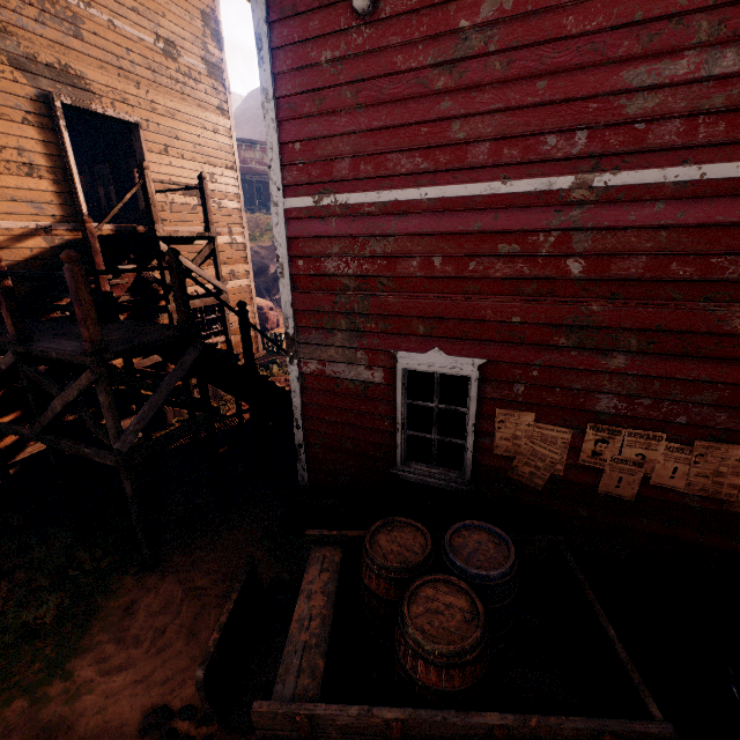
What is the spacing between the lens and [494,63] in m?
3.16

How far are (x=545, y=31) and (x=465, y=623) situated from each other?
181 inches

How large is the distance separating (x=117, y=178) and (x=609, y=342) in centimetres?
1619

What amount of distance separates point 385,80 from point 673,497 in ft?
16.2

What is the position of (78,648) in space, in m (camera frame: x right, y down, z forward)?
(-3.54, 3.37, 4.48)

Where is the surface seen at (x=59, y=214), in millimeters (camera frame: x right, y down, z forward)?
(-6024, -3018, 7180)

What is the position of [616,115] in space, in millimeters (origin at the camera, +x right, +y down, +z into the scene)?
(1968, -2032, 2949)

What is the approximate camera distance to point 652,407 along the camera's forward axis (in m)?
3.49

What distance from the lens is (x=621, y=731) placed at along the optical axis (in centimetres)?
233

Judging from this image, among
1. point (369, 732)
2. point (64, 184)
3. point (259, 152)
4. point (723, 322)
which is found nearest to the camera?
point (369, 732)

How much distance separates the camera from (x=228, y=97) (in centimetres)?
1055

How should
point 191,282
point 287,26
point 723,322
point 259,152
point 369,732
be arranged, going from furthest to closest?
point 259,152, point 191,282, point 287,26, point 723,322, point 369,732

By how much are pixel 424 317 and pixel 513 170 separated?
5.22 ft

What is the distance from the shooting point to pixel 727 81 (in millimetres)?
2668

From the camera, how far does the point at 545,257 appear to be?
3.46 m

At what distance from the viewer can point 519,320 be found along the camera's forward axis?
146 inches

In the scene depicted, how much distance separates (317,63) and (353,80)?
1.46 feet

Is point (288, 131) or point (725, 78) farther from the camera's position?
point (288, 131)

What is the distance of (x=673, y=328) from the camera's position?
3.23m

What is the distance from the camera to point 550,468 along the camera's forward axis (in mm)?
4039

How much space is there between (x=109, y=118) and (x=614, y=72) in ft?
31.0

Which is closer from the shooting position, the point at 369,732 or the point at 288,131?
the point at 369,732

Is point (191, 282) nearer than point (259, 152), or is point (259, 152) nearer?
point (191, 282)
